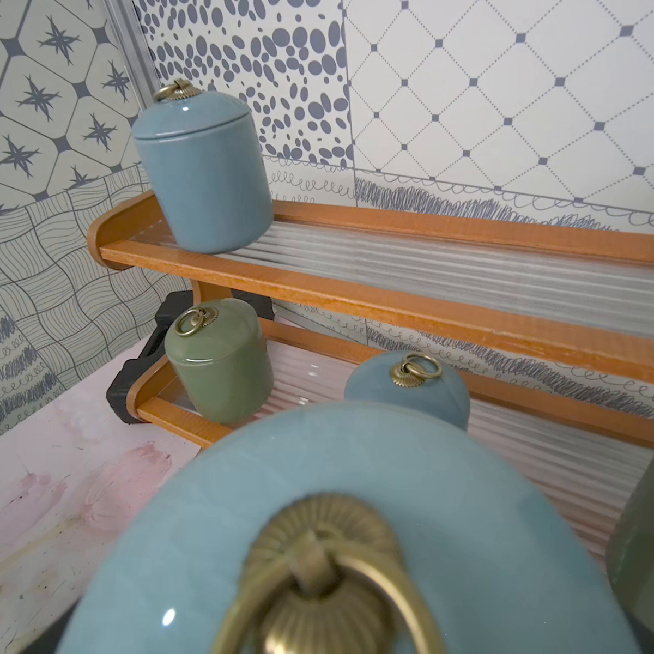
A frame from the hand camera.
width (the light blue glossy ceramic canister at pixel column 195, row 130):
7.2 cm
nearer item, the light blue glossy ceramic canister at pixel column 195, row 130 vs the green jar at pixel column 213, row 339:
the light blue glossy ceramic canister
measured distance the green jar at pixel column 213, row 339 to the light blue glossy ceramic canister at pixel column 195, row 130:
13.3 cm
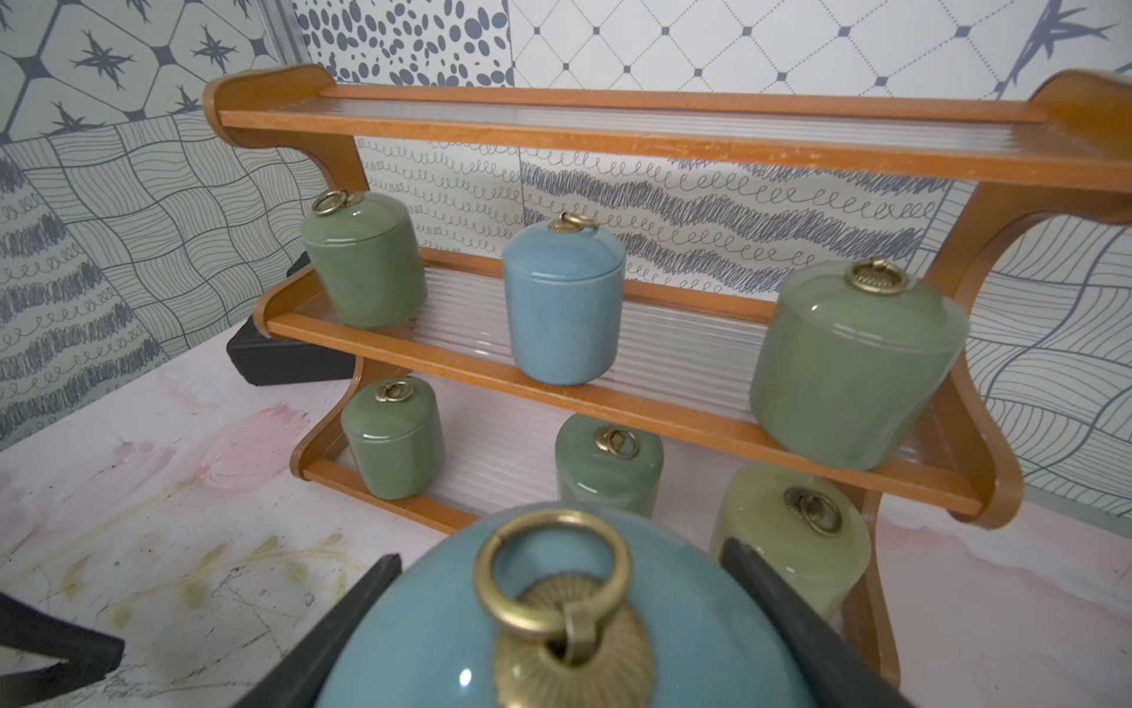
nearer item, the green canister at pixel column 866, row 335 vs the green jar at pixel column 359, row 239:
the green canister
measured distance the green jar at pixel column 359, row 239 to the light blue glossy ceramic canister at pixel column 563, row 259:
15.0 cm
